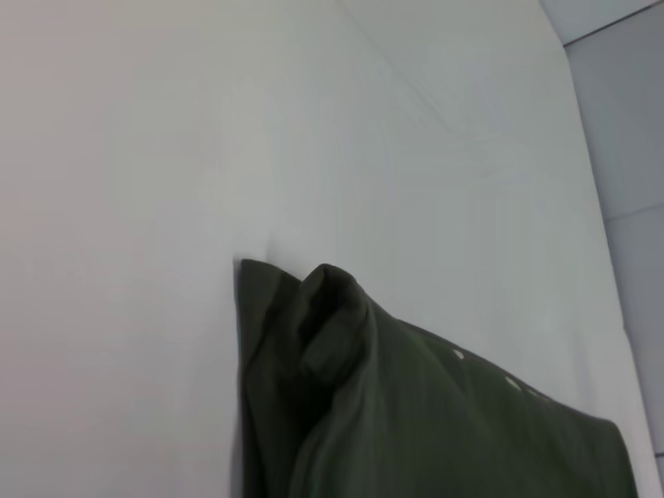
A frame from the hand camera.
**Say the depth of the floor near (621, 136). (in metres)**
1.089

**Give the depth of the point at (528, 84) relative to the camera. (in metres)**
0.873

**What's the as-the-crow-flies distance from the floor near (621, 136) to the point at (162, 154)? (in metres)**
1.020

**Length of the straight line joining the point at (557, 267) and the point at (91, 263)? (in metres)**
0.618

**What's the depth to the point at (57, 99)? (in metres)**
0.225

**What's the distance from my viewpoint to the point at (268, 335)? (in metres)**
0.272

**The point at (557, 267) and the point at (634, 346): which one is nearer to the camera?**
point at (557, 267)

